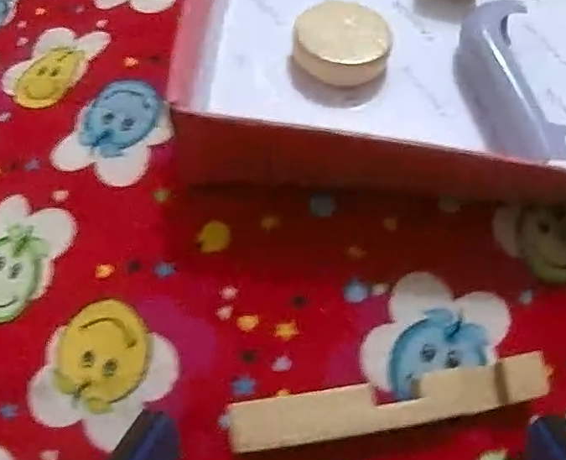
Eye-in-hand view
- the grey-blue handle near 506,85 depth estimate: 13.9 cm.
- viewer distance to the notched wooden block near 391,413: 10.7 cm.
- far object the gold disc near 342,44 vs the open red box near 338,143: The gold disc.
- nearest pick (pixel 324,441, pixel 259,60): Pixel 324,441.
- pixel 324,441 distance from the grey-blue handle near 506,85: 11.3 cm.
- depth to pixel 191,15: 13.1 cm.
